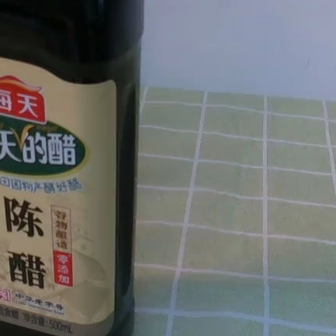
What is the distance between the camera and the vinegar bottle @ x=47, y=162?
A) 44.5 centimeters B) 147.2 centimeters C) 80.9 centimeters D) 24.5 centimeters
D
Does the point at x=115, y=199 or the point at x=41, y=8 sit farther from the camera?
A) the point at x=41, y=8 B) the point at x=115, y=199
B
i need the depth for the point at x=60, y=232
A) 5.5 centimeters B) 12.0 centimeters C) 26.2 centimeters D) 57.2 centimeters
C
Tell me the distance from the viewpoint to the point at x=173, y=291.
A) 25.1 centimeters B) 38.2 centimeters
B
